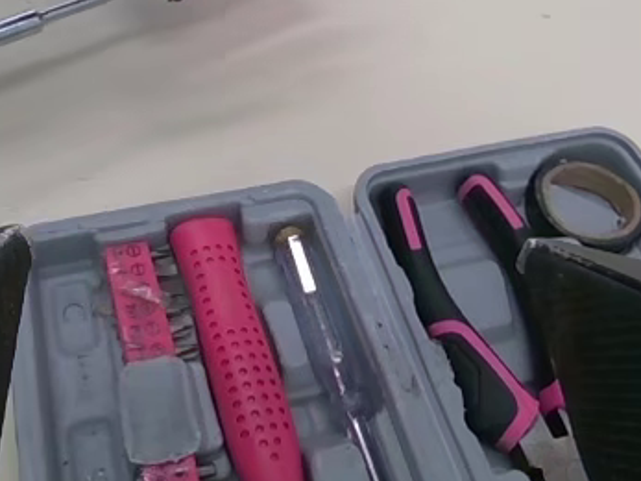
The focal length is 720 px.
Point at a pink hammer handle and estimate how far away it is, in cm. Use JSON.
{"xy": [239, 357], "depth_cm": 23.0}
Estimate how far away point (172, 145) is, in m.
0.301
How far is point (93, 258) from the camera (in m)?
0.262
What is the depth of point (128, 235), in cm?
25.9
